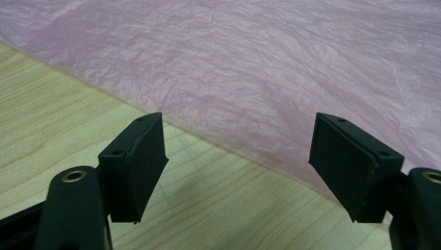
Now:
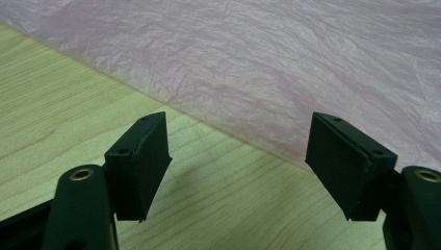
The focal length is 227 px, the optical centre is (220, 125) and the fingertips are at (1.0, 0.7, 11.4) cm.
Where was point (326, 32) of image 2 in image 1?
[309, 41]
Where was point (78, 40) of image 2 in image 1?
[67, 53]
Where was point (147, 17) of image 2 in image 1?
[135, 29]
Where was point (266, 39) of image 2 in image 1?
[251, 48]
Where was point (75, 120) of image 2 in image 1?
[64, 133]
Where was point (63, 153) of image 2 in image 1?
[52, 166]
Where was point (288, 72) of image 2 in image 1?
[272, 81]
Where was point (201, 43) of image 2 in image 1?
[188, 54]
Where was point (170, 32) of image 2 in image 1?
[157, 44]
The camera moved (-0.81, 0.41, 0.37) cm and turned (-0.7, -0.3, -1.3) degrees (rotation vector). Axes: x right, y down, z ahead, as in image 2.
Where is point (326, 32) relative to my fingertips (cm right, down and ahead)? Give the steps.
Same point in image 1: (309, 41)
Lens distortion: small
Corrected for the turn = (309, 41) rotated by (0.7, 0.3, 1.3) degrees = (313, 40)
Parallax in x = 313 − 326 = -13 px
Pixels from centre = 313 − 220 = 93 px
Depth = (focal length × move right − pixels from centre × move ahead) / parallax = (227 × (-0.81) − 93 × 0.37) / (-13) = (-183.87 − 34.41) / (-13) = -218.28 / (-13) = 16.8 cm
Right of the camera = (x − centre x) × depth / focal length = (326 − 220) × 16.8 / 227 = 7.8 cm
Down from the camera = (y − centre y) × depth / focal length = (32 − 125) × 16.8 / 227 = -6.9 cm
Offset = (right, down, depth) − fingertips = (7.8, -6.9, 16.8) − (1.0, 0.7, 11.4) = (6.8, -7.6, 5.4) cm
Between the fingers? no
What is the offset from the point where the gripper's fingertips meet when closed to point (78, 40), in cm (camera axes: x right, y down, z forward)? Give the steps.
Same point in image 1: (67, 53)
Lens distortion: small
Corrected for the turn = (67, 53) rotated by (0.7, 0.3, 1.3) degrees = (70, 47)
Parallax in x = 70 − 78 = -8 px, too small to triangulate
Estimated depth ≈ 16.4 cm
Right of the camera ≈ -10.4 cm
Down from the camera ≈ -6.2 cm
Offset = (right, down, depth) − fingertips = (-10.4, -6.2, 16.4) − (1.0, 0.7, 11.4) = (-11.4, -6.9, 5.0) cm
Between the fingers? no
